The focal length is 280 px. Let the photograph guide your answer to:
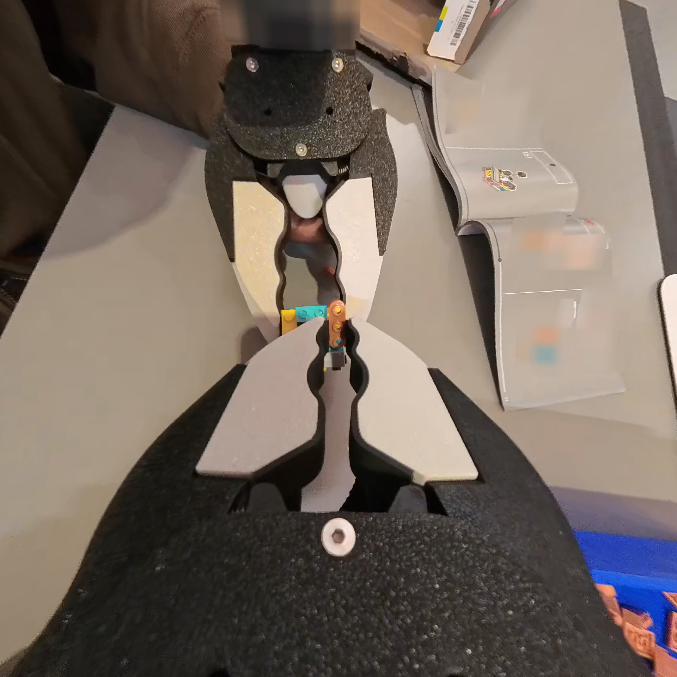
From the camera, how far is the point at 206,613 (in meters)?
0.041

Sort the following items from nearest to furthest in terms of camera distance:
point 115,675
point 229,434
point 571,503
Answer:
point 115,675 < point 229,434 < point 571,503

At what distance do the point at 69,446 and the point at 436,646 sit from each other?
0.796ft

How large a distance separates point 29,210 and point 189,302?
0.138 m

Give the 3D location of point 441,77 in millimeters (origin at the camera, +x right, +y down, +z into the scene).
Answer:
(109, -277, 301)

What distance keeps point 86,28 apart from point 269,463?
0.349 m

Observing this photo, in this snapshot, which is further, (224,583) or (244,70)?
(244,70)

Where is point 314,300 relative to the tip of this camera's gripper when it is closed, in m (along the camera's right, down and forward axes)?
(-0.020, -0.024, 0.094)

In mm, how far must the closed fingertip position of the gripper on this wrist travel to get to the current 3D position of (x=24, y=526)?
229

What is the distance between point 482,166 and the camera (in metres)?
0.279

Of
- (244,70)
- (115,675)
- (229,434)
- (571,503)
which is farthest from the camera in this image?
(571,503)

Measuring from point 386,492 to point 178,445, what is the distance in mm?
53

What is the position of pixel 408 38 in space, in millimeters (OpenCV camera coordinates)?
(81, -349, 330)

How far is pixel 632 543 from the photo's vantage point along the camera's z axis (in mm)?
202

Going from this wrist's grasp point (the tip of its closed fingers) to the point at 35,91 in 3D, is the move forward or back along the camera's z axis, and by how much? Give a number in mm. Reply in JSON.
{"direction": "forward", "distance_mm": 61}

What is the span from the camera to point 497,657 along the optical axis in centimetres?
3.8

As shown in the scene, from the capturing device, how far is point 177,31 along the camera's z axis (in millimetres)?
198

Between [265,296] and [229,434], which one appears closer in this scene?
[229,434]

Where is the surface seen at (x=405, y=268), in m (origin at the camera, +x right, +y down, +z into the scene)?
(0.061, -0.064, 0.259)

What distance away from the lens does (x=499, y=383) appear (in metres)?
0.238

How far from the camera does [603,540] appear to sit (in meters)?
0.202

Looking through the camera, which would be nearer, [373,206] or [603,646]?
[603,646]

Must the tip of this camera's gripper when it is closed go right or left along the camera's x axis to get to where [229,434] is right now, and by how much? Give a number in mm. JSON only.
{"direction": "left", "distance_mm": 27}

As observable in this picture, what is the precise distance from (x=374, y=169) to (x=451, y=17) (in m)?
0.299

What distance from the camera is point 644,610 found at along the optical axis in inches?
8.26

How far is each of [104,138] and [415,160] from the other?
0.284 metres

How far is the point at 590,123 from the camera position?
345mm
